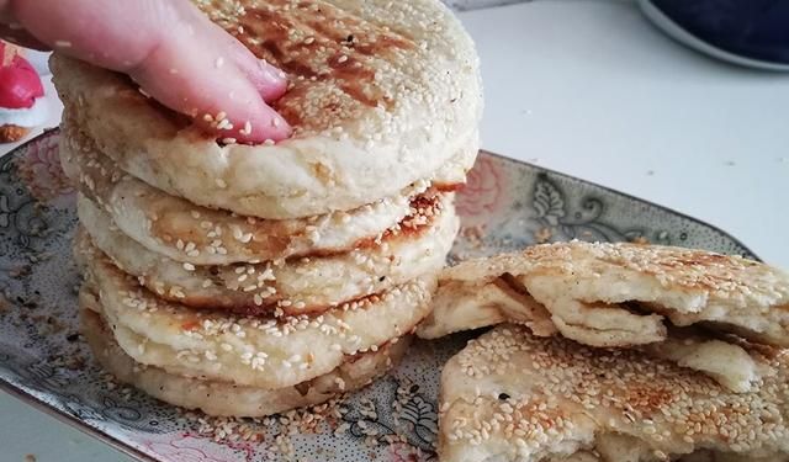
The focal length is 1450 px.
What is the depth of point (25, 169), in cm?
51.2
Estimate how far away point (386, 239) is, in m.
0.43
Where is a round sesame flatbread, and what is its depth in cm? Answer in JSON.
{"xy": [223, 228], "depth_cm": 40.1}
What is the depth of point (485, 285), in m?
0.44
